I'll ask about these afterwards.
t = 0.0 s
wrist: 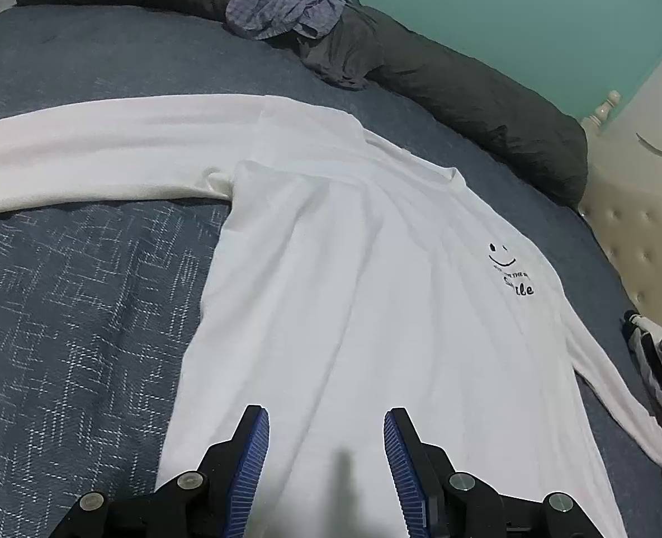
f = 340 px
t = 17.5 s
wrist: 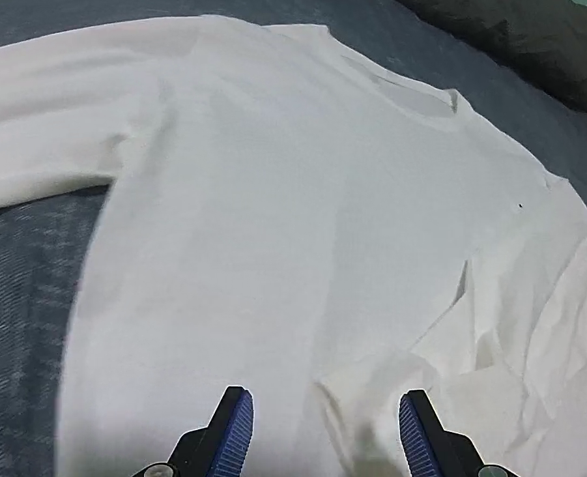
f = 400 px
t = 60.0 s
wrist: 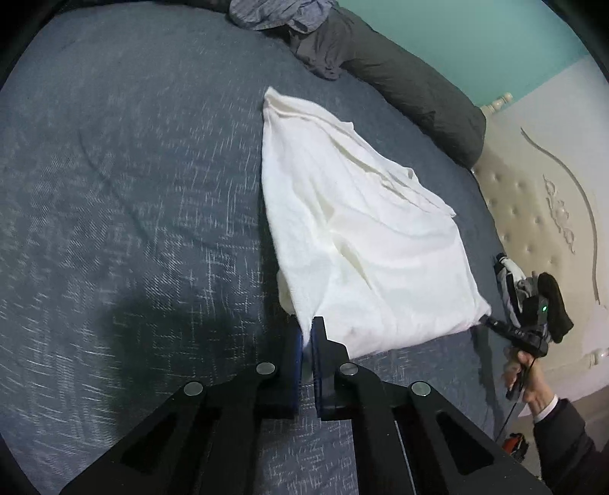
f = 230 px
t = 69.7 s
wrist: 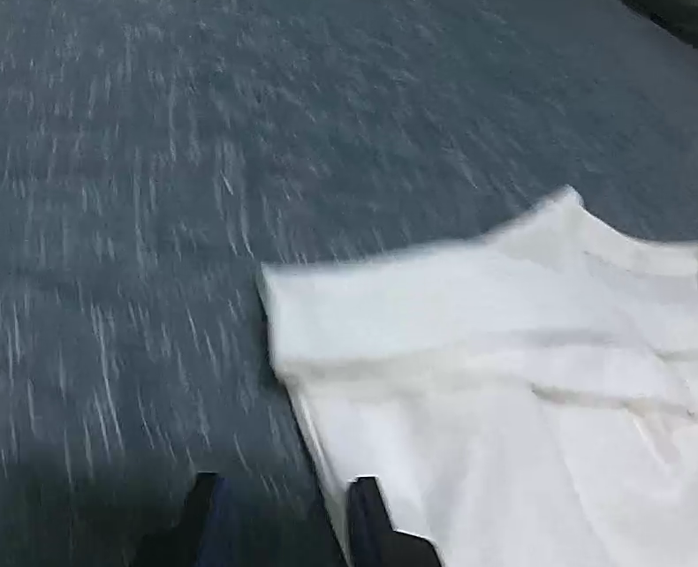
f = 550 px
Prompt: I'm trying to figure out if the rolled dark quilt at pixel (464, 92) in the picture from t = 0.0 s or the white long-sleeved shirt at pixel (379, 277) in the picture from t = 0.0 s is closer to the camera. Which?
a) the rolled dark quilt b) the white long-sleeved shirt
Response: b

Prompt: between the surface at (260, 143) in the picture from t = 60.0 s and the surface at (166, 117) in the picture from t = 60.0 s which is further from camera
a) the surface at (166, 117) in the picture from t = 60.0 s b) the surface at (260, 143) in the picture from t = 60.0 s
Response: b

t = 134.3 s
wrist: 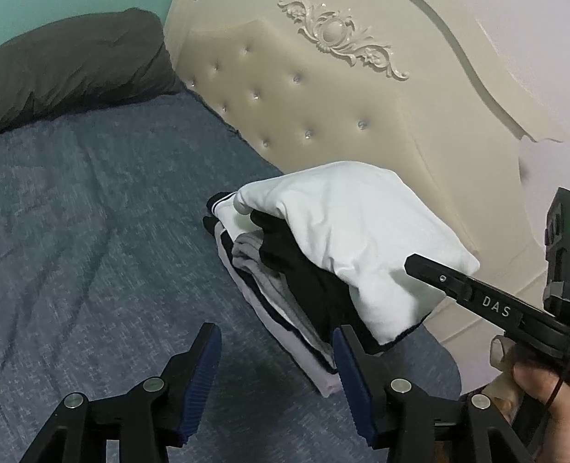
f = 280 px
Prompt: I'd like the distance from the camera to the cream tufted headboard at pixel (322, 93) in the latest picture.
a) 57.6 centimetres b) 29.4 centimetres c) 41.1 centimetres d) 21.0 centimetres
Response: a

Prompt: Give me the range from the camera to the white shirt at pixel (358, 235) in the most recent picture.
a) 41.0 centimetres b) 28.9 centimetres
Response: b

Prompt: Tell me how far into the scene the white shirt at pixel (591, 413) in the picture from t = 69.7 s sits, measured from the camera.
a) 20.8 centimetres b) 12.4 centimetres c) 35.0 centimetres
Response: a

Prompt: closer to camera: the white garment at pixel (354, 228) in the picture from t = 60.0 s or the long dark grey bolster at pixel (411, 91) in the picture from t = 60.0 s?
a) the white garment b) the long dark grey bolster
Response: a

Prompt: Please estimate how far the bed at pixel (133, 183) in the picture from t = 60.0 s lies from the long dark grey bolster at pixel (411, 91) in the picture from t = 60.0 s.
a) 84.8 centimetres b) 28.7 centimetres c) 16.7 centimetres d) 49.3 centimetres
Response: a

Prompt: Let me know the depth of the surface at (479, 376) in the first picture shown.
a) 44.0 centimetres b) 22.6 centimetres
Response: b

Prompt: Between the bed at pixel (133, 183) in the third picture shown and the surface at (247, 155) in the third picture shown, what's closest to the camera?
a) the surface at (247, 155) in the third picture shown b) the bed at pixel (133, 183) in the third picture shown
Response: b

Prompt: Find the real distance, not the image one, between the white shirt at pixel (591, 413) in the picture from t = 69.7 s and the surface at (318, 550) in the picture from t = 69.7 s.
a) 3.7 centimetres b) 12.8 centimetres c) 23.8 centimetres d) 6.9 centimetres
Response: b

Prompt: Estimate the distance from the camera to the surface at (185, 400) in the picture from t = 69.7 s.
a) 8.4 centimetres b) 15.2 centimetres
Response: b

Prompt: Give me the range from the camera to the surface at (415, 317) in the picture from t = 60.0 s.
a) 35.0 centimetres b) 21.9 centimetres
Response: b

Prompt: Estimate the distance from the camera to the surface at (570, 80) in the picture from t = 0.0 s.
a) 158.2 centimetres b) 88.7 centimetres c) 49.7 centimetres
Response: b

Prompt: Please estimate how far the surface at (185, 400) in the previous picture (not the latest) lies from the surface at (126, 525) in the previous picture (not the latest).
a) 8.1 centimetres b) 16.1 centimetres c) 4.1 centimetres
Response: c

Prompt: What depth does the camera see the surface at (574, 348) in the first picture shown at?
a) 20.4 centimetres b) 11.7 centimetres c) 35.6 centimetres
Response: c

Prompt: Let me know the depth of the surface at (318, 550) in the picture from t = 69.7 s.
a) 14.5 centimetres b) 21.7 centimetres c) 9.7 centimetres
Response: a

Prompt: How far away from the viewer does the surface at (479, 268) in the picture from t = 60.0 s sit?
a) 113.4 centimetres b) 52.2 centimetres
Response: b

